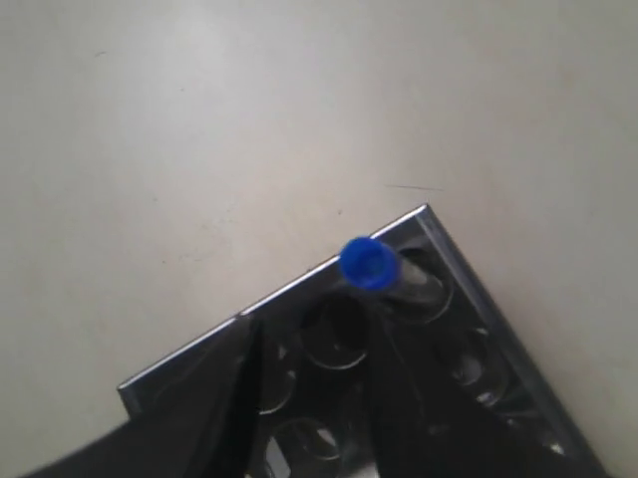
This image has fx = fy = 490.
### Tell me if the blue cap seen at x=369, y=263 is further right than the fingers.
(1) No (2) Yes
(2) Yes

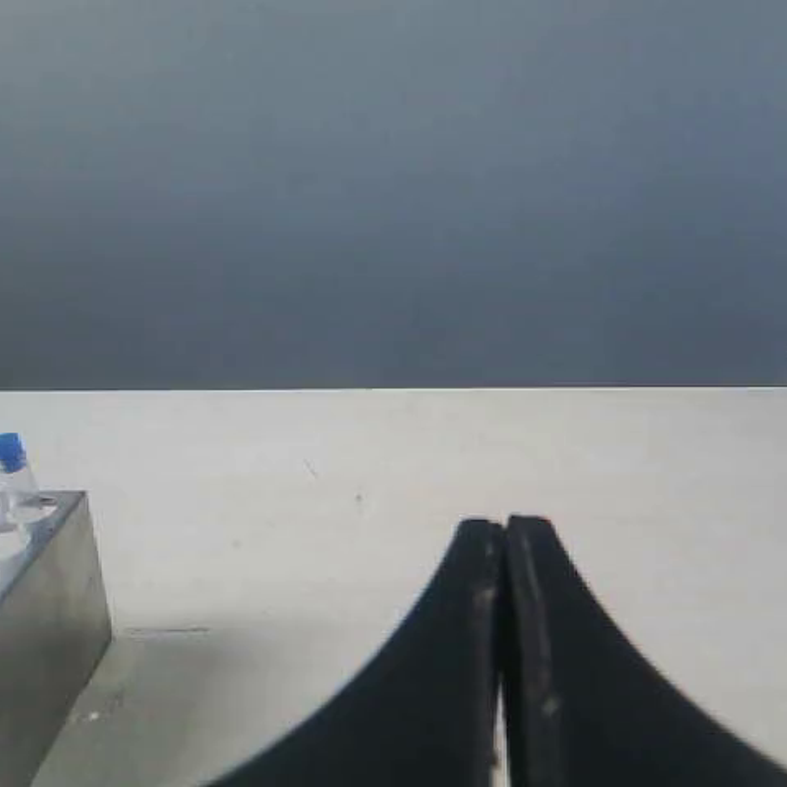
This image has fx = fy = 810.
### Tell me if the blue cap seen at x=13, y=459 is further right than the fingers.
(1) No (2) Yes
(1) No

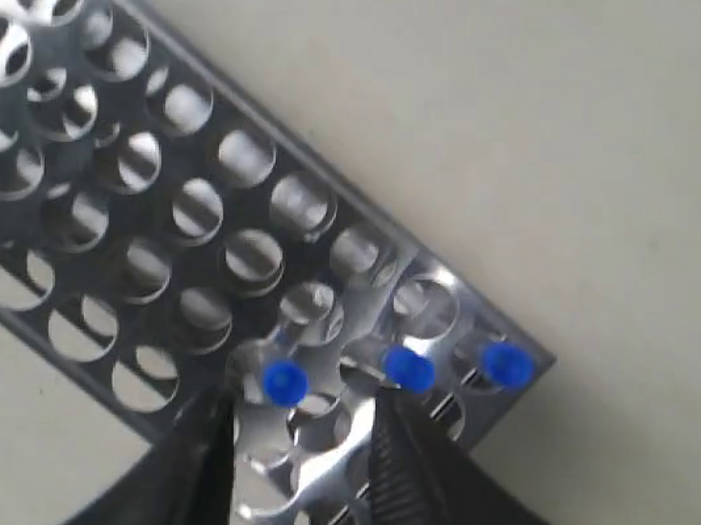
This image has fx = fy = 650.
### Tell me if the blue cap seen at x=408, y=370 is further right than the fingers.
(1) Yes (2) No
(1) Yes

